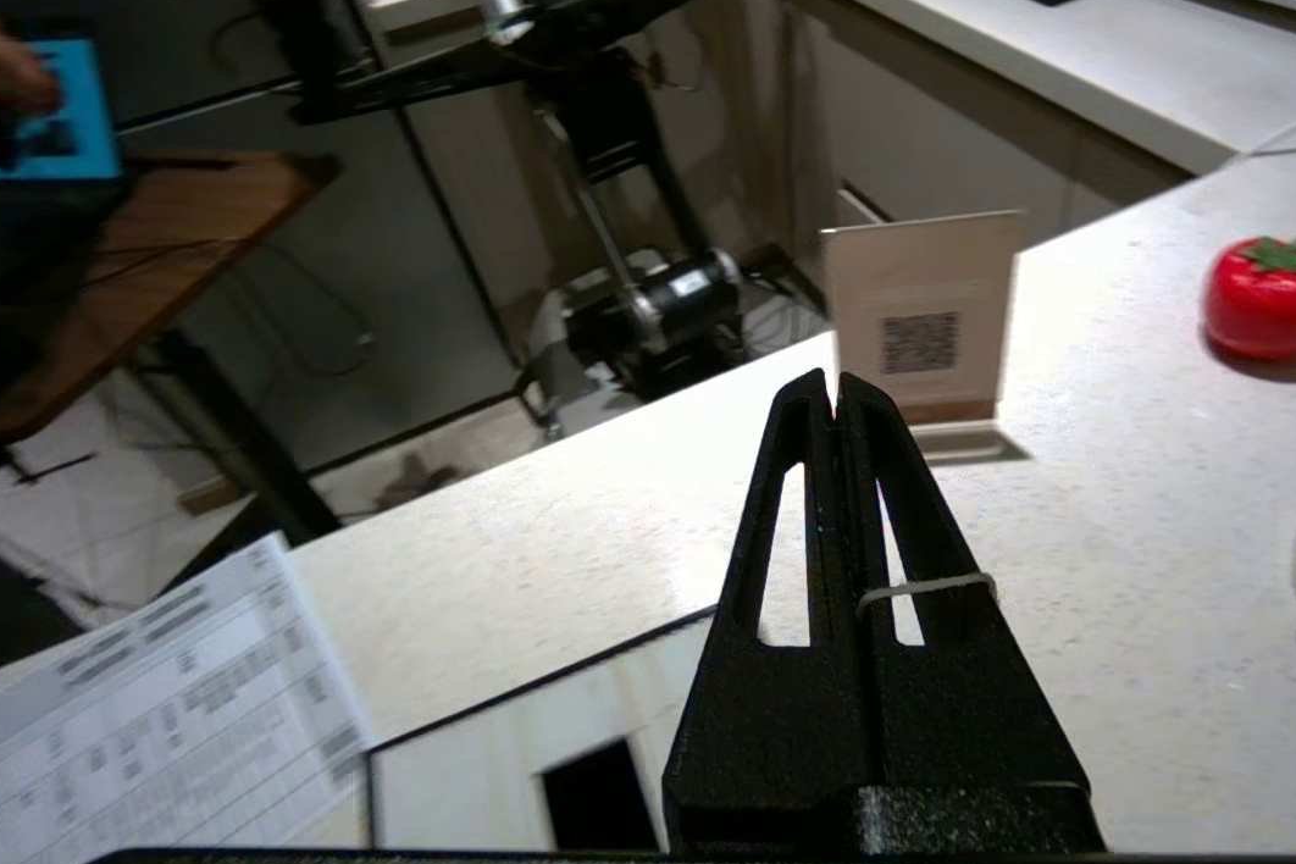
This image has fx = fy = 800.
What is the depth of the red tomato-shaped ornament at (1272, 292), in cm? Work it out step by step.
True size ≈ 7.6 cm
Edge pixels: (1270, 359), (1274, 240)
Size in the image = √((1274 − 1270)² + (359 − 240)²) = 119 px
Depth = focal length × true size ÷ size in the image = 800 × 7.6 ÷ 119 = 51.1 cm
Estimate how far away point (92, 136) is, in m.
1.026
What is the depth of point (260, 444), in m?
1.291
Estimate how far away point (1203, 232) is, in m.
0.628
